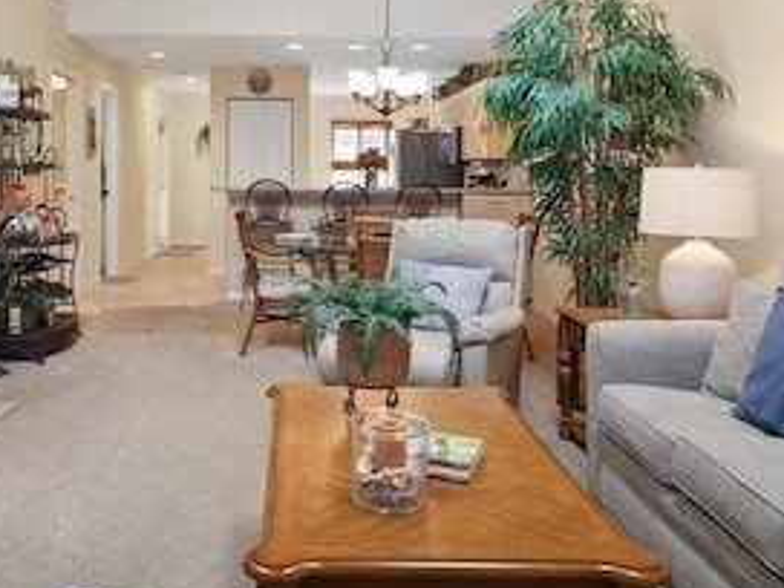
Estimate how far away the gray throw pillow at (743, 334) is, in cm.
265.4
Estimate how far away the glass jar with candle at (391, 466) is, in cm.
173.3
